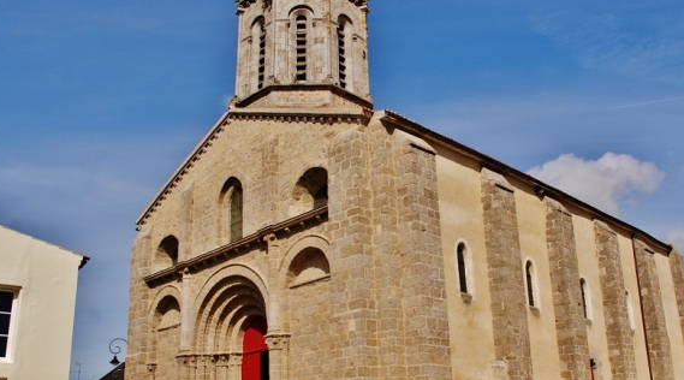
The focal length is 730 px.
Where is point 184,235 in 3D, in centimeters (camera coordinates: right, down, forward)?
(-495, 142, 2307)

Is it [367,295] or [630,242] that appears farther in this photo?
[630,242]

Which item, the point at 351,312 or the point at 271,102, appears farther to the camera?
the point at 271,102

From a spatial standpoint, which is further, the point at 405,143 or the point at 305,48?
the point at 305,48

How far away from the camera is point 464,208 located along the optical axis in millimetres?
19028

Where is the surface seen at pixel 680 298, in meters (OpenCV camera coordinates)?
(14.45, 4.64, 30.66)

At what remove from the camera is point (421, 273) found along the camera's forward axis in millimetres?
16111

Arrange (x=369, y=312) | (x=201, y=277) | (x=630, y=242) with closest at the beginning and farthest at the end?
(x=369, y=312) → (x=201, y=277) → (x=630, y=242)

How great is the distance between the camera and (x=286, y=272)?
18847 millimetres

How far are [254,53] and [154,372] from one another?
1109cm

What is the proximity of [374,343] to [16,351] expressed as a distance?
23.6ft

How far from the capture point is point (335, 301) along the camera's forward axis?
16796 millimetres

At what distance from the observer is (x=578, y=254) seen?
24.2m

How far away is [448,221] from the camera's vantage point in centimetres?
1820

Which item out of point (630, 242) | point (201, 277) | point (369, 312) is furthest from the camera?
point (630, 242)

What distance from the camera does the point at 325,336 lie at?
17436 millimetres

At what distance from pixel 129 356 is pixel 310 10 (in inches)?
510

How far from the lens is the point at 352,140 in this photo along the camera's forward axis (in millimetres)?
17491

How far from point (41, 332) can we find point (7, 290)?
1.05 meters

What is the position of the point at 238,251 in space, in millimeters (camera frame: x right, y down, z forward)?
(-2894, 1734, 20512)

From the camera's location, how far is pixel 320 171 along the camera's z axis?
19318 mm

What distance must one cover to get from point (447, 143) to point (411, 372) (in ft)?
20.5

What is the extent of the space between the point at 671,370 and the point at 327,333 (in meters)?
15.3
